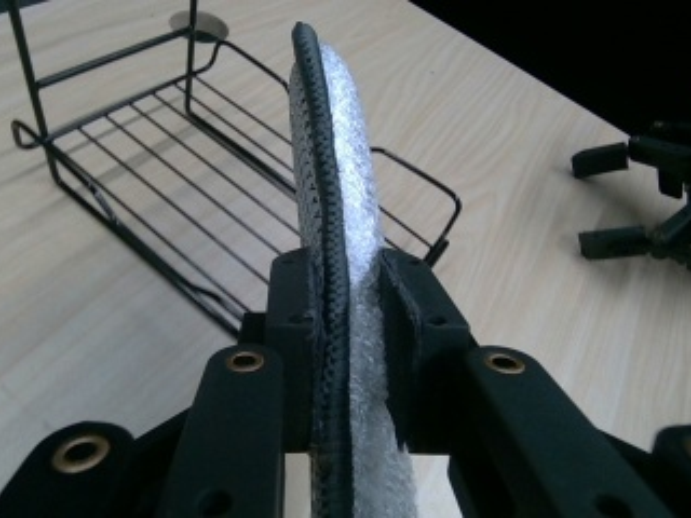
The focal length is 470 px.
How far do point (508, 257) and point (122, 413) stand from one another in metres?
0.266

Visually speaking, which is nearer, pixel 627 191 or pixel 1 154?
pixel 1 154

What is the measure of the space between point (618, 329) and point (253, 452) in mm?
346

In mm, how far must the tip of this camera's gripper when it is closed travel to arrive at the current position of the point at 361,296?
17

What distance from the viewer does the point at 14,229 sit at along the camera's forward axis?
0.233 m

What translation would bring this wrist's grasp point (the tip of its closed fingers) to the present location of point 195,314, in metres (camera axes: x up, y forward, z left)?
(-0.021, 0.126, 0.078)

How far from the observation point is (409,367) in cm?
8.2

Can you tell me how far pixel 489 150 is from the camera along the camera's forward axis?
41.5 cm

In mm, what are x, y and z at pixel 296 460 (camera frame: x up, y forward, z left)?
(-94, 216, 23)

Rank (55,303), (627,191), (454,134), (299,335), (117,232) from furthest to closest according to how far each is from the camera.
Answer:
1. (627,191)
2. (454,134)
3. (117,232)
4. (55,303)
5. (299,335)

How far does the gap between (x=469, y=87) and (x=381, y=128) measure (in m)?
0.139

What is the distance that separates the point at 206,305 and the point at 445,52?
388 millimetres

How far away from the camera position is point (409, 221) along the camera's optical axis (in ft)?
1.091

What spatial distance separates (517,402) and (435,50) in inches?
19.22

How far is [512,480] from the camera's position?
0.057 m

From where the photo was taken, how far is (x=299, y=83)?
135 mm

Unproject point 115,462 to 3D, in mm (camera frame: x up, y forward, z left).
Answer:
(-24, 53, 27)

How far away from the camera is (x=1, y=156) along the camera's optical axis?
0.255 meters

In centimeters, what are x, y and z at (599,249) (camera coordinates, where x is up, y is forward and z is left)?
(0.7, 35.1, -18.1)

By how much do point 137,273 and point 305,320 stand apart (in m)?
0.192

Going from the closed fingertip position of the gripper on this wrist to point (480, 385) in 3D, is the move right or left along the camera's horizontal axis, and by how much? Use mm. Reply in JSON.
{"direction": "right", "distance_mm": 20}

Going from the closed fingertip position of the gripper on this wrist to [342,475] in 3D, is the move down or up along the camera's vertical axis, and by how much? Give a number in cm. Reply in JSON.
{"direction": "down", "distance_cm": 3.0}

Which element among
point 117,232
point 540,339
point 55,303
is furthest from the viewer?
point 540,339

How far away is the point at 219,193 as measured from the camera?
0.291m

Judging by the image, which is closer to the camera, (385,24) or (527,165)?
(527,165)

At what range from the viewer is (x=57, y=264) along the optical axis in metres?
0.230
